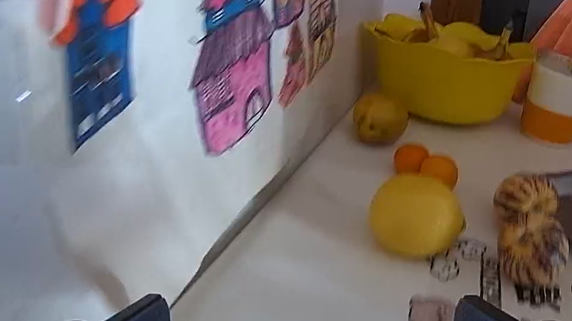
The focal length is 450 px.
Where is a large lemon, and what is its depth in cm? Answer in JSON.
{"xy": [416, 217], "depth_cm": 27.1}
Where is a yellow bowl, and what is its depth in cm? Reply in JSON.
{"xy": [447, 87], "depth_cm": 44.9}
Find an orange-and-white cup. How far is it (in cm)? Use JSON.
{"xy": [557, 95], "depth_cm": 45.3}
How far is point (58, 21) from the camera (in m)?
0.118
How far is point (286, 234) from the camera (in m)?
0.296
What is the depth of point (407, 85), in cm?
47.7
